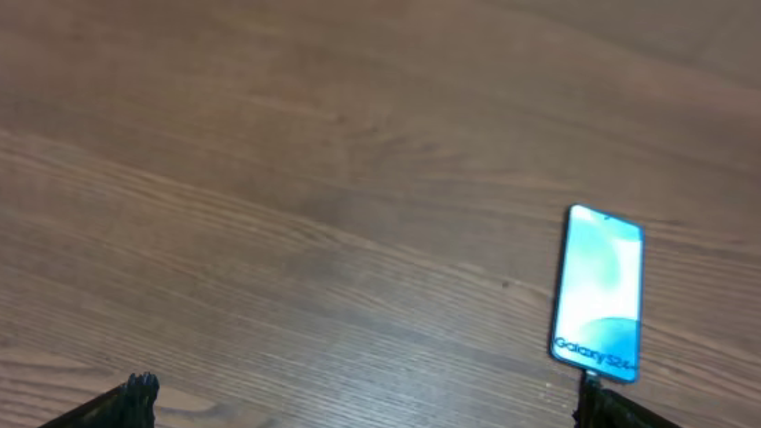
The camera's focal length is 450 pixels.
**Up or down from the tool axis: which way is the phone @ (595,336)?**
down

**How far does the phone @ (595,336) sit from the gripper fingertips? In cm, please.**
33.8

